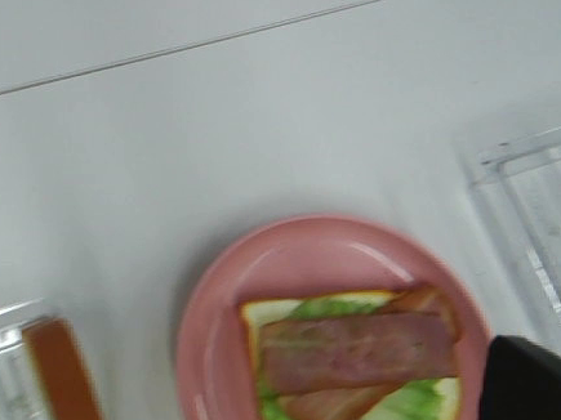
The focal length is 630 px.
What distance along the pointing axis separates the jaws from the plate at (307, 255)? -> Around 292 millimeters forward.
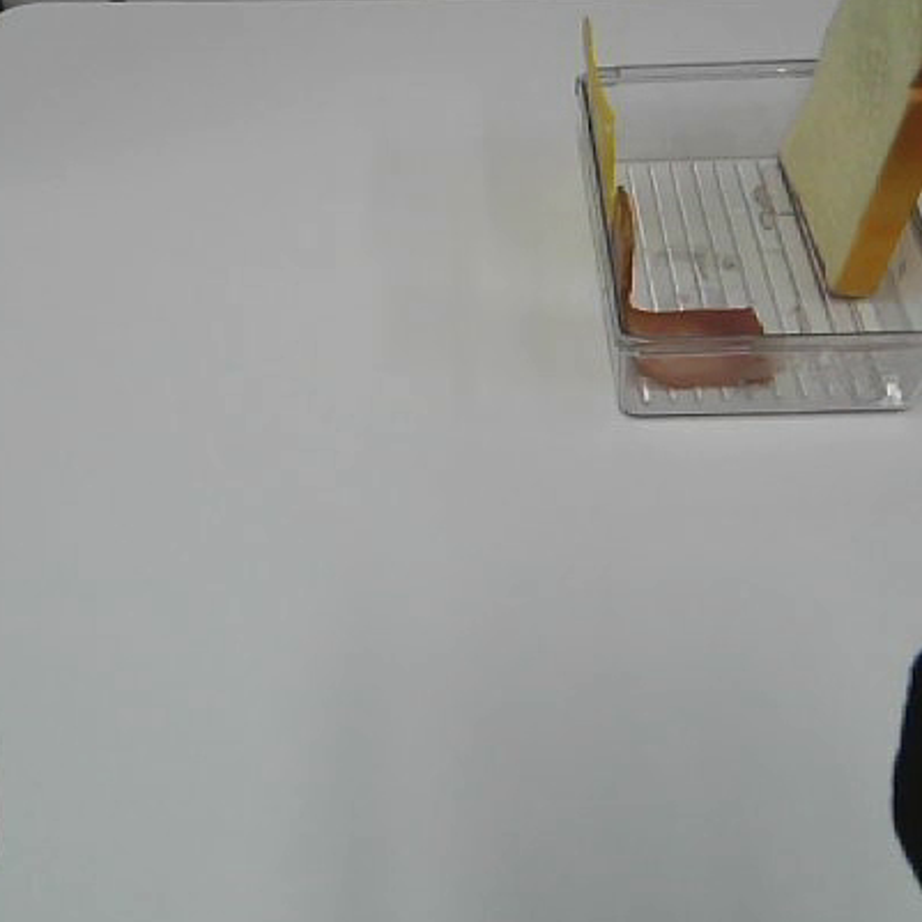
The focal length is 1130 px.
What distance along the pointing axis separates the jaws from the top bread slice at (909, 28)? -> Around 366 millimeters forward.
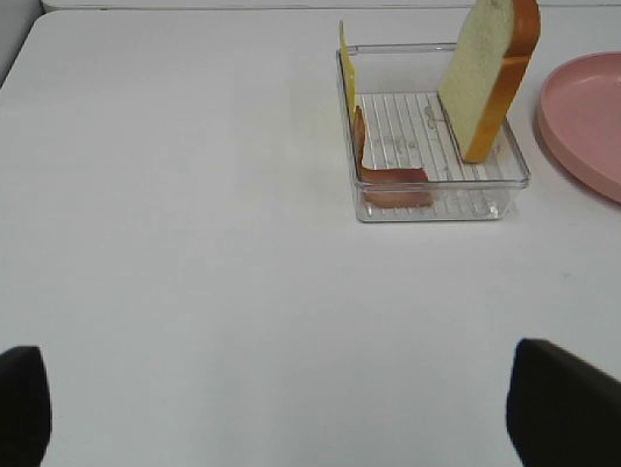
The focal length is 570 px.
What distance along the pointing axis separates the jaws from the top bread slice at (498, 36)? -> Around 373 millimeters forward.
